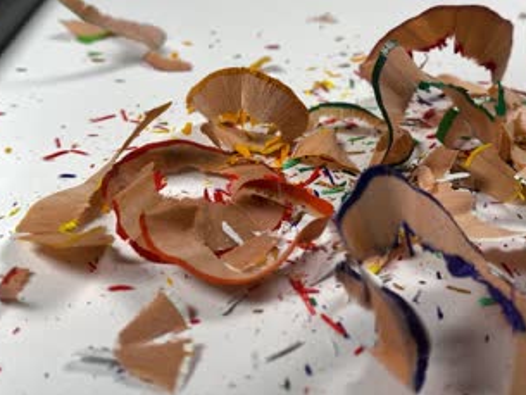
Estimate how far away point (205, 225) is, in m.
0.100
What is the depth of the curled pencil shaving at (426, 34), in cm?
11.9
